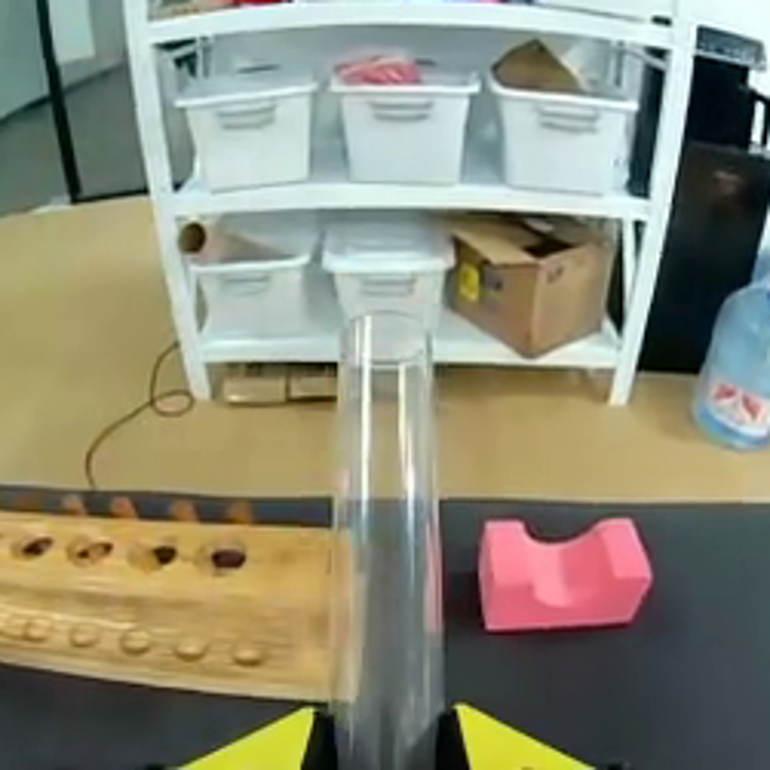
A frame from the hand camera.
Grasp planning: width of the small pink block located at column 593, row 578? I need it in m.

0.045 m

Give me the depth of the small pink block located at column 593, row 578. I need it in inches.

12.3 in

